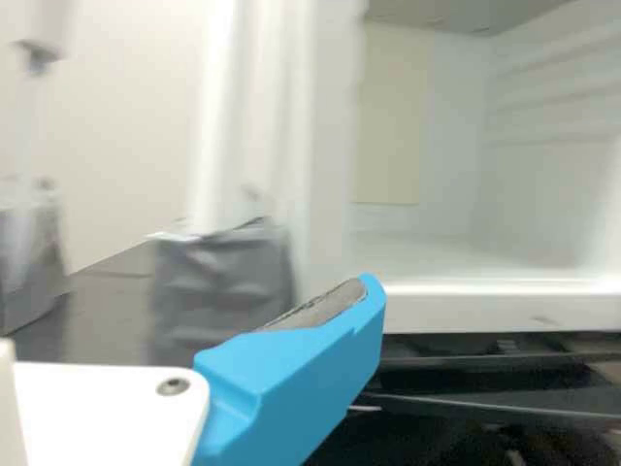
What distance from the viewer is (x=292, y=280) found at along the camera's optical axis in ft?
1.03

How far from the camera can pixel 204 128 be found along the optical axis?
281 mm

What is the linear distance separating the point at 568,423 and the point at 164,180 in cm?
88.2

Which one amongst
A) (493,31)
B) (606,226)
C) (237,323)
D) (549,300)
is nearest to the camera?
(237,323)

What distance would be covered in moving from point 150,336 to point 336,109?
0.19m

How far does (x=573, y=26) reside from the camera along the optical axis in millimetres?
458

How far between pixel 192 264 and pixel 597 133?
401 millimetres

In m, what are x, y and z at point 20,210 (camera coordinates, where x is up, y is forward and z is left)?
(0.015, 0.305, 0.201)

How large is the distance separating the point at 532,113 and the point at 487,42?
0.14m

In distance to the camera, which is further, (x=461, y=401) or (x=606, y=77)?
(x=606, y=77)

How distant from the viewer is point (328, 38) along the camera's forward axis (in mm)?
287

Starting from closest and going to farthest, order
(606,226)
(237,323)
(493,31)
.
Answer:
(237,323) < (606,226) < (493,31)

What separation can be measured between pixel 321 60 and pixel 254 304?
16.6 centimetres

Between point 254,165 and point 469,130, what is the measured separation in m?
0.38

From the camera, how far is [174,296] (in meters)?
0.28

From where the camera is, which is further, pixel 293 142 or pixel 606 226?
pixel 606 226

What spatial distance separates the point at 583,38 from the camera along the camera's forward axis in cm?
44.4

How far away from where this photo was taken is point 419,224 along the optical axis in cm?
62.6

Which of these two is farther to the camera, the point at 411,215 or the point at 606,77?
the point at 411,215

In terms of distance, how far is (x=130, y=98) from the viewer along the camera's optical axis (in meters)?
0.96

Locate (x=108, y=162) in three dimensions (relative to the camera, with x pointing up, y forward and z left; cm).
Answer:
(15.6, 98.2, 45.1)

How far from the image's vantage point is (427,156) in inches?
24.01

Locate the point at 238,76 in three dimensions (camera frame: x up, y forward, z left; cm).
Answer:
(10.6, 29.7, 4.9)
